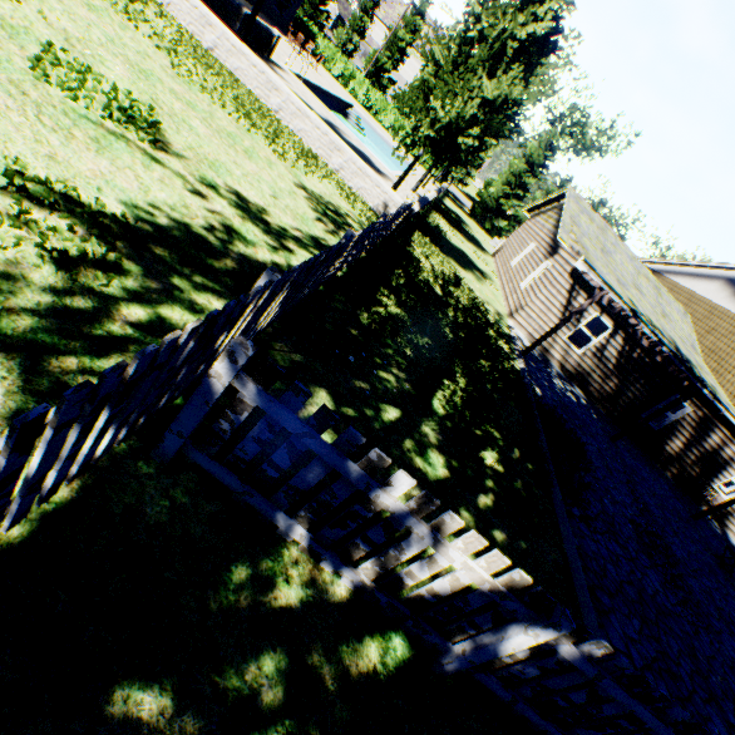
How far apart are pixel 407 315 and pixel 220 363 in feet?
21.9

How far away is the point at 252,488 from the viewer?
300cm

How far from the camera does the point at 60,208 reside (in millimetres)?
4036

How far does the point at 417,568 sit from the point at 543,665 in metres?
1.35

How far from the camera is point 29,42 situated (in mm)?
5775

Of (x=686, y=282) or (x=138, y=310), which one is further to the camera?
(x=686, y=282)

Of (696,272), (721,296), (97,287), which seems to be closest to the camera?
(97,287)

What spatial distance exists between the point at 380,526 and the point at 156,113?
7.84 m

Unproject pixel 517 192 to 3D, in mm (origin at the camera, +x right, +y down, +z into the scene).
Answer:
(13791, -16011, 37485)

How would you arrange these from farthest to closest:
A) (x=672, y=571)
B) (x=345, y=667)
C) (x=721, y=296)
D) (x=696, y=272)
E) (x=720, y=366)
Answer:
(x=696, y=272)
(x=721, y=296)
(x=720, y=366)
(x=672, y=571)
(x=345, y=667)

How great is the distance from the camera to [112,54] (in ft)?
24.4

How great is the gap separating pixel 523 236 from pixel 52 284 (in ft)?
87.8

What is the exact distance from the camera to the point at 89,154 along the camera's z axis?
495cm

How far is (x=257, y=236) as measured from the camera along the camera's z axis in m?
6.52

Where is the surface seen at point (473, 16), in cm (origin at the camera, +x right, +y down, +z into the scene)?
(325, -1073, 1267)

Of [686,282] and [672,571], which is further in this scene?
[686,282]

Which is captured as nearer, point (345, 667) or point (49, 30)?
point (345, 667)

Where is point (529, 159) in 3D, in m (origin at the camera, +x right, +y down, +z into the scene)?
(14.39, -18.30, 36.18)

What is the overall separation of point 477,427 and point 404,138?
33.8ft

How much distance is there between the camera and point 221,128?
8.74 meters

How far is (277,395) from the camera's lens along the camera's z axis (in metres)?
4.33

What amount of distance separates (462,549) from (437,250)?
14749 mm

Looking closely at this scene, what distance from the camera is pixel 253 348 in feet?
8.06
